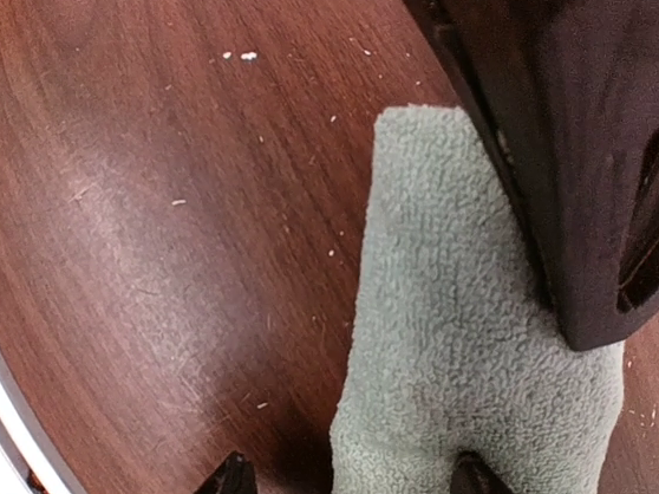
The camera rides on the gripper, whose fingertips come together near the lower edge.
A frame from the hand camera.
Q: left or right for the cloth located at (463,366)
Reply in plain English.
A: Easy: right.
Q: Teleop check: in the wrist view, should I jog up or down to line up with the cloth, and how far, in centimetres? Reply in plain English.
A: About 3.4 centimetres up.
